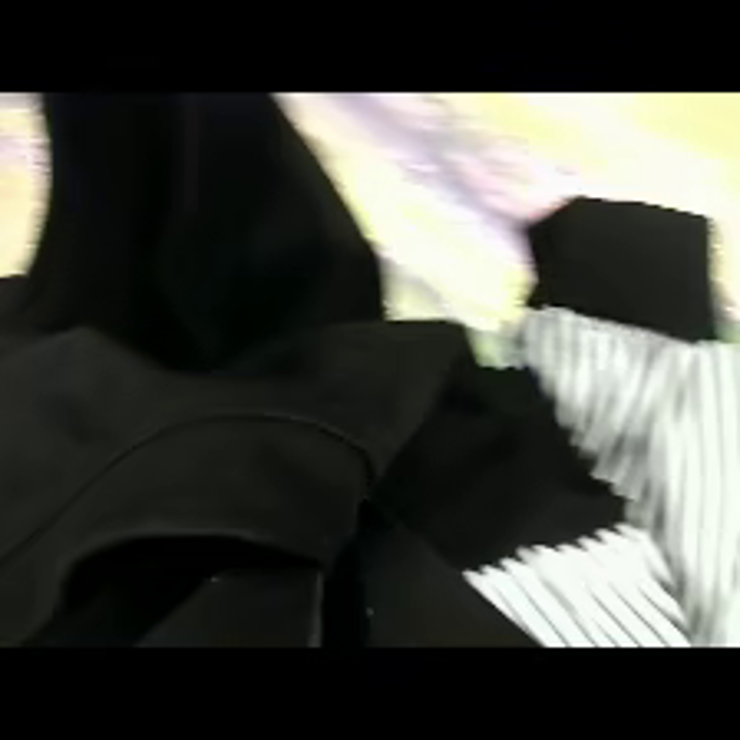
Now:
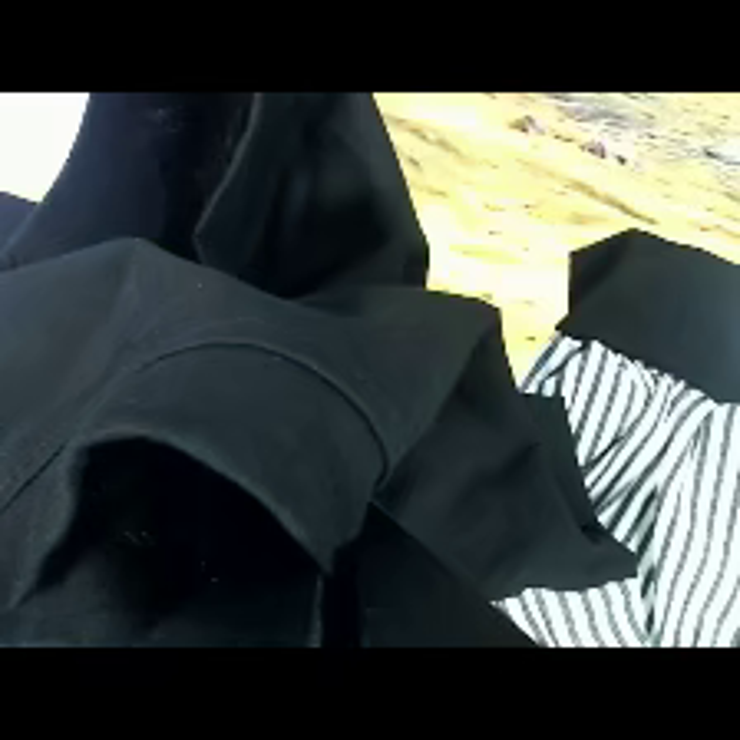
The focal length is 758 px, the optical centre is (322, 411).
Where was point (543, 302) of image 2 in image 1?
[507, 282]
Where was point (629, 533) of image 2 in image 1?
[631, 484]
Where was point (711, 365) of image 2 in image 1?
[679, 310]
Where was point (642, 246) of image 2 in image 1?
[587, 210]
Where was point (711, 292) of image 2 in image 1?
[665, 242]
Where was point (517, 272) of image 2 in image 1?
[477, 259]
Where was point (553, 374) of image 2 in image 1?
[528, 347]
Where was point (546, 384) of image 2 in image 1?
[523, 357]
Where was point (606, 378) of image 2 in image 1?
[579, 341]
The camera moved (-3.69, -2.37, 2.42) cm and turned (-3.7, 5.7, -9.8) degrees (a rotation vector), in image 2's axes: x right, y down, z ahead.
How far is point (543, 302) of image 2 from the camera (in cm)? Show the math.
In image 1: (507, 282)
Lens distortion: small
With the camera's turn undone = (507, 282) rotated by (3.7, -5.7, 9.8) degrees = (454, 261)
Shift in x = 454 - 543 = -89 px
Pixels from centre = 454 - 322 = 132 px
Depth = (focal length * move right - pixels from centre * move ahead) / shift = (758 * (-3.69) - 132 * 2.42) / (-89) = (-2797.02 - 319.44) / (-89) = -3116.46 / (-89) = 35.0 cm
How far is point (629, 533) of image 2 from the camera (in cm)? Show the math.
In image 1: (631, 484)
Lens distortion: small
With the camera's turn undone = (631, 484) rotated by (3.7, -5.7, 9.8) degrees = (533, 477)
Shift in x = 533 - 629 = -96 px
Pixels from centre = 533 - 322 = 211 px
Depth = (focal length * move right - pixels from centre * move ahead) / shift = (758 * (-3.69) - 211 * 2.42) / (-96) = (-2797.02 - 510.62) / (-96) = -3307.64 / (-96) = 34.5 cm
